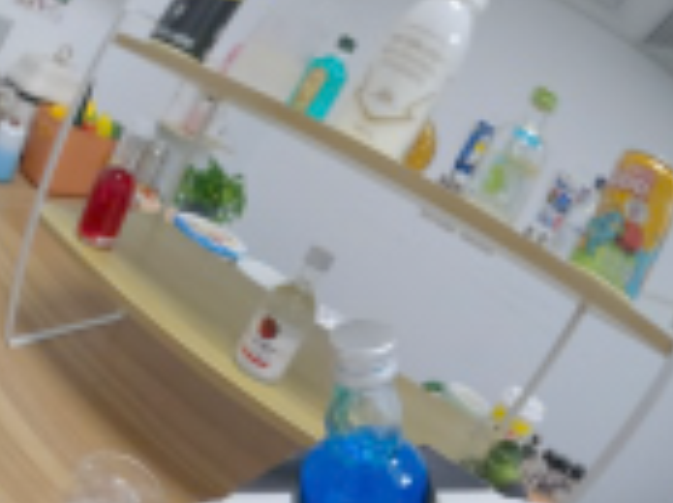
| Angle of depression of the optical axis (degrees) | 9 |
